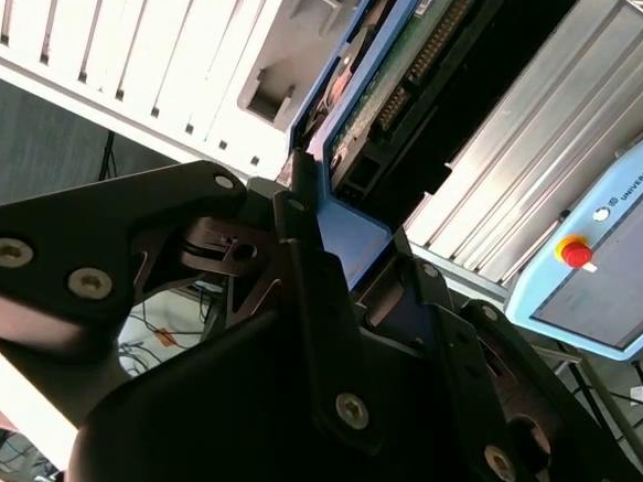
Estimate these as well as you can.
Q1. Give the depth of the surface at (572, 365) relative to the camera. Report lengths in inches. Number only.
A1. 64.7

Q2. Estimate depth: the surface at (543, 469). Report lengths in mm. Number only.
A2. 95

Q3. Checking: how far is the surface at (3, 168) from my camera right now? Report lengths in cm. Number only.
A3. 137.7

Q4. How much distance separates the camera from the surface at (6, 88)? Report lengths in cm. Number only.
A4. 124.0

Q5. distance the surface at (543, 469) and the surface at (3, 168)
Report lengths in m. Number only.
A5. 1.703

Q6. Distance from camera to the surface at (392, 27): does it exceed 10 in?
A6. Nope

